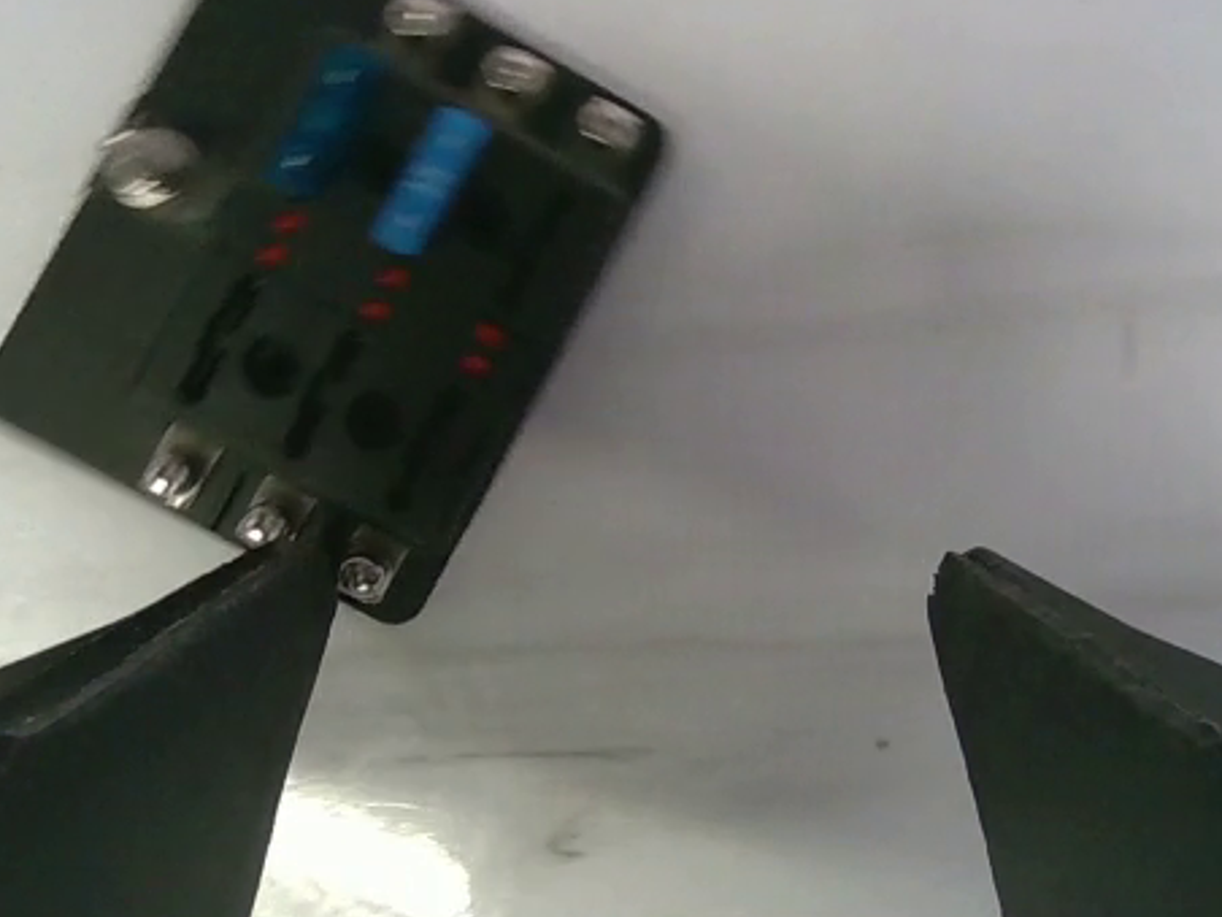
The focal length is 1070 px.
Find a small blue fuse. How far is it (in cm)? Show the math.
Position in the image: (447, 150)
Endpoints: (392, 250), (468, 112)
Size in the image = sqrt((468 - 392)^2 + (250 - 112)^2) = 158 px
Physical size: about 2.3 cm
Depth = focal length * physical size / size in the image = 1070 * 2.3 / 158 = 15.6 cm
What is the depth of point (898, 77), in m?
0.168
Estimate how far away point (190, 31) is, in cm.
15.2
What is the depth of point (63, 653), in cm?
9.9
